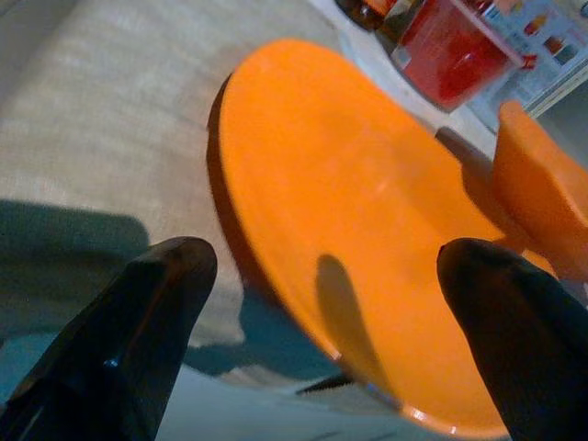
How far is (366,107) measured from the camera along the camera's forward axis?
0.252 metres

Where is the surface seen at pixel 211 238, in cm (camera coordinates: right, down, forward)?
(-3.1, 0.7, 13.7)

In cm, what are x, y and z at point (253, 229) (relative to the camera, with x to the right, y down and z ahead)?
(-1.5, 0.3, 12.6)

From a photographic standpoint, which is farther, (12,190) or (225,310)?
(225,310)

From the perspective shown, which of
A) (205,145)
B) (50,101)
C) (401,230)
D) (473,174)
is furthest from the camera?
(473,174)

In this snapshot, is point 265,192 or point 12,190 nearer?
point 12,190

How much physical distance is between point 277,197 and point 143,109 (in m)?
0.066

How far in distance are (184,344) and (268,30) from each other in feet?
0.843

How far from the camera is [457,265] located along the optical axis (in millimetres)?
94

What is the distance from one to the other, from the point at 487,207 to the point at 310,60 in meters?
0.158

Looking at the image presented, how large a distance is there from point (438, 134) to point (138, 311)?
0.363m

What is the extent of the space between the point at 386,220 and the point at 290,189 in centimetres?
7.0

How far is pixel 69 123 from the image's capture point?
0.417 feet

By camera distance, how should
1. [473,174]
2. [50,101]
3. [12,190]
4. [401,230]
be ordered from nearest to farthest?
[12,190] → [50,101] → [401,230] → [473,174]

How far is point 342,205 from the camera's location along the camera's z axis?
0.193 m

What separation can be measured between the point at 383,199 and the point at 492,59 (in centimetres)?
27.4

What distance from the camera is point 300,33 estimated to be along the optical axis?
31.7cm

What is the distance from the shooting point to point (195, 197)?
0.142 metres

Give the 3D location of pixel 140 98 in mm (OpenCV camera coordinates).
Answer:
(-67, -51, 157)

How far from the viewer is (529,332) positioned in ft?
0.223

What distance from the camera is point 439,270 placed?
105 millimetres

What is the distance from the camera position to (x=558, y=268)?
25.1 cm

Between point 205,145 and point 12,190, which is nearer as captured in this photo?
point 12,190
